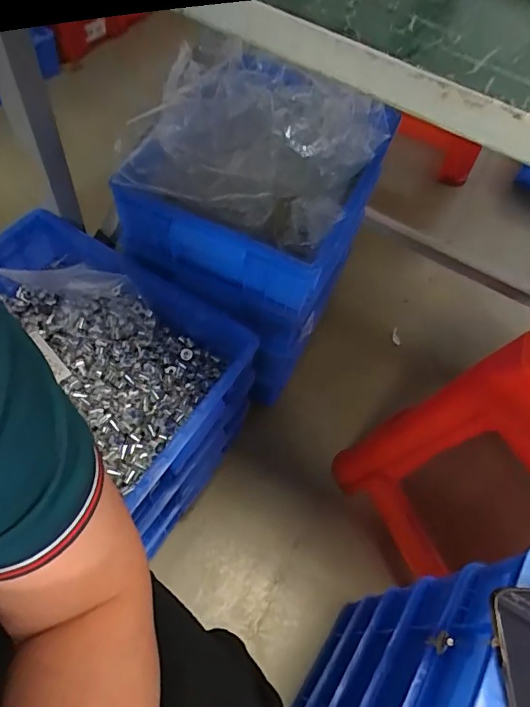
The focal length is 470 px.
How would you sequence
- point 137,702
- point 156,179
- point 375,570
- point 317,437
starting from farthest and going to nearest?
1. point 317,437
2. point 375,570
3. point 156,179
4. point 137,702

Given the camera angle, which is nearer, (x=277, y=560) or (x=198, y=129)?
(x=198, y=129)

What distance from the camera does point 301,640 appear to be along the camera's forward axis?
73.9 cm

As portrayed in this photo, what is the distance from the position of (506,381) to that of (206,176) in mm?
439

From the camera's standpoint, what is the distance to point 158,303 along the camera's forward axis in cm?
67.5

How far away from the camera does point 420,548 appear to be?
67.9 centimetres

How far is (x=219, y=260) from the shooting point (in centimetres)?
61.3

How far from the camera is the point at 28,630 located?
0.290 meters

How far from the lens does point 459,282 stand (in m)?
0.990

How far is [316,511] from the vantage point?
83.3cm

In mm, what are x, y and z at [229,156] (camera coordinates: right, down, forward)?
(-48, -263, 631)

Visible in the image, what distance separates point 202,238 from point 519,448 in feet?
1.423

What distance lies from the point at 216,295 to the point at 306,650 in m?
0.562

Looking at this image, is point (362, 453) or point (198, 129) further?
point (362, 453)

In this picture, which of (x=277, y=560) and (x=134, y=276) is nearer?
(x=134, y=276)

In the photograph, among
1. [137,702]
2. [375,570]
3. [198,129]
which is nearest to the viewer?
[137,702]

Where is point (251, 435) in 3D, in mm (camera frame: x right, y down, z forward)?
(-25, 156, 896)

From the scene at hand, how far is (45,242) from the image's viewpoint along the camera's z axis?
0.669 metres

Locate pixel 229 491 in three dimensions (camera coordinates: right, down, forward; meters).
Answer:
(-0.062, 0.244, 0.838)

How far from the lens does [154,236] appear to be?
61.5cm

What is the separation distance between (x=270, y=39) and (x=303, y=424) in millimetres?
763

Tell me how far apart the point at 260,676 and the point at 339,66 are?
0.423 meters

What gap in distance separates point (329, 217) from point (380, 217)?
14.11 inches
